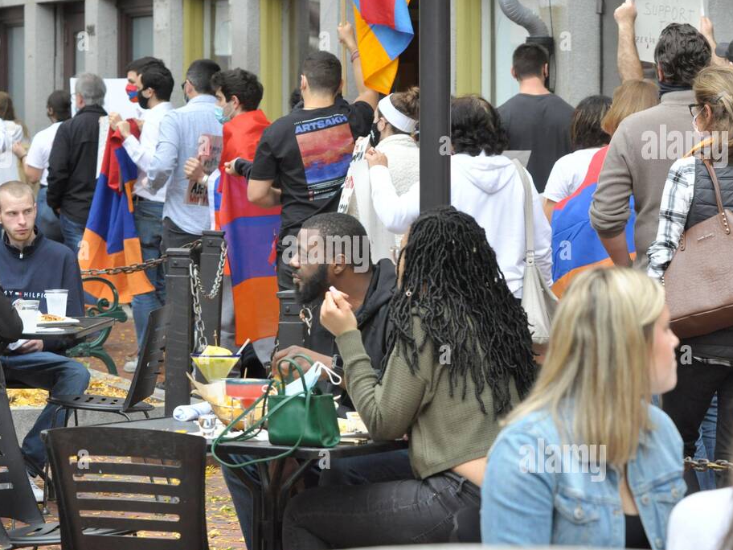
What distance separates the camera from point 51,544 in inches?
228

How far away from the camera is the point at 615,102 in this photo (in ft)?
25.0

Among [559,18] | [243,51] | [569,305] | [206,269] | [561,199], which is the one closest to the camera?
[569,305]

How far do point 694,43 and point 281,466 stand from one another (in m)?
2.58

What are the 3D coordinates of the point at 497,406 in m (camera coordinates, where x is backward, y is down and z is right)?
(-5.07, 0.43, 0.42)

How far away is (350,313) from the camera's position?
5285mm

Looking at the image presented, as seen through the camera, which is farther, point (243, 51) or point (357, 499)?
point (243, 51)

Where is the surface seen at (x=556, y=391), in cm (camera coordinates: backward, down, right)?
(-371, 28, 45)

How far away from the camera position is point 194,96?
40.1 feet

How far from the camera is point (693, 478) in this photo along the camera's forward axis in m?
5.91

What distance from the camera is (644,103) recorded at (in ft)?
24.8

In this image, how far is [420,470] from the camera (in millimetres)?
5141

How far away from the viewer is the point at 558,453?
3.64 m

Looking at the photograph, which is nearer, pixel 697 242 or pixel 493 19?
pixel 697 242

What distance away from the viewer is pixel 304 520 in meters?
5.40

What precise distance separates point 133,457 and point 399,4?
259cm

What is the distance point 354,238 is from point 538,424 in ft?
9.97

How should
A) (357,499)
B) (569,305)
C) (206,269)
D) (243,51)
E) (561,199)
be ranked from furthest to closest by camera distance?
(243,51) → (206,269) → (561,199) → (357,499) → (569,305)

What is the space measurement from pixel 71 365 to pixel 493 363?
4.40 metres

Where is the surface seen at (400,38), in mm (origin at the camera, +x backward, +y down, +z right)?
(-6746, -1016, 147)

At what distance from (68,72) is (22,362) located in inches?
549

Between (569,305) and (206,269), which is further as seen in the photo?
(206,269)

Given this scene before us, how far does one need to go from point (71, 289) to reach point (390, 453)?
4.10 m
